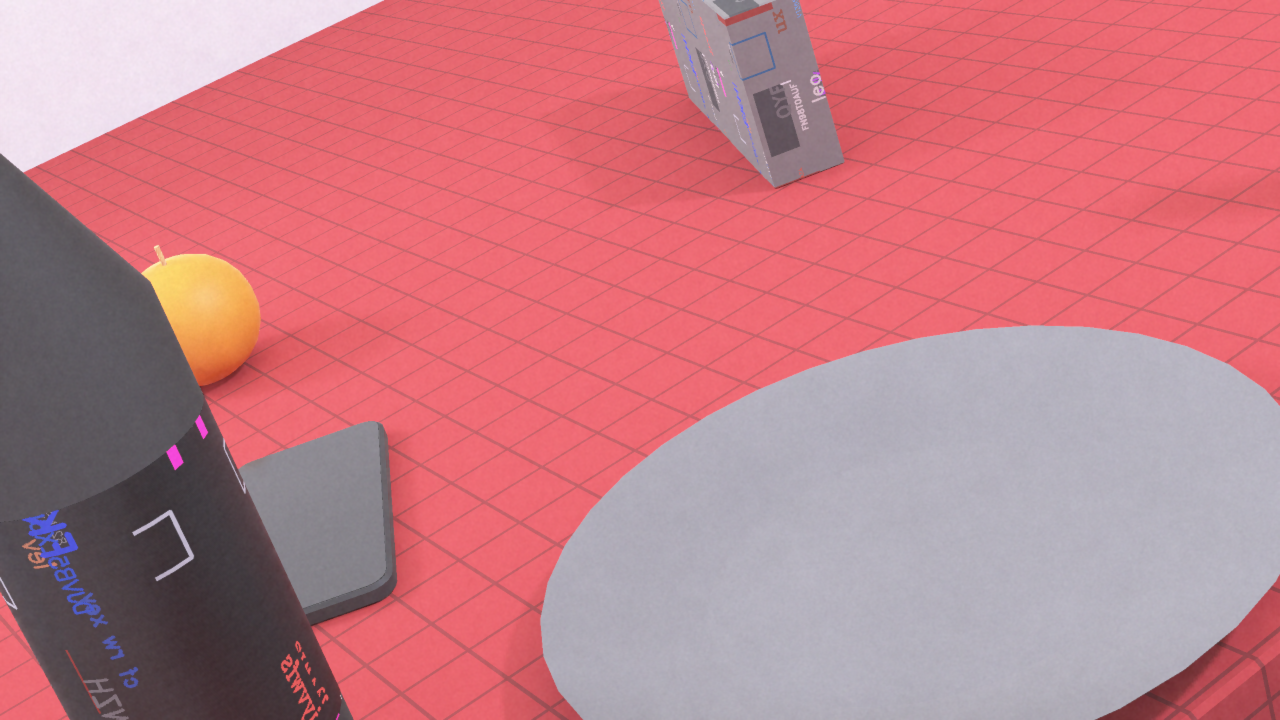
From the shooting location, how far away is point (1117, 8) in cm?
105.2

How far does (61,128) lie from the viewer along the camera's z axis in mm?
1452

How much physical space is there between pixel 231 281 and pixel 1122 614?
519 millimetres

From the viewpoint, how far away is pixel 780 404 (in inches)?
29.20

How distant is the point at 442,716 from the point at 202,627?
0.126 metres

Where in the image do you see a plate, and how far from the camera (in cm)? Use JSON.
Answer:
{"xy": [929, 538], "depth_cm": 65.8}

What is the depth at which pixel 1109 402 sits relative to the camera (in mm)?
683

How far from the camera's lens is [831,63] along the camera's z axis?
1.114 m

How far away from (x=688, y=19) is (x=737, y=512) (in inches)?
15.97

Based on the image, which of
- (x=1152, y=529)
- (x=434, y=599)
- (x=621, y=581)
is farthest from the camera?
(x=434, y=599)

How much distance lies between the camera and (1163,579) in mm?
593

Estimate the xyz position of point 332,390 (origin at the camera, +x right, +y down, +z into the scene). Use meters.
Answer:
(-0.145, 0.014, 0.926)

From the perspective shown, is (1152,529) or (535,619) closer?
(1152,529)

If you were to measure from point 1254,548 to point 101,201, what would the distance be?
93.1cm

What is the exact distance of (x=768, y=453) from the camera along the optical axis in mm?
725

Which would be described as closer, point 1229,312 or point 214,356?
point 1229,312

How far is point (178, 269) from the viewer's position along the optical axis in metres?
0.952

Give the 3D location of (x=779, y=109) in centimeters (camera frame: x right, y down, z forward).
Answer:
(6.8, -12.3, 96.0)
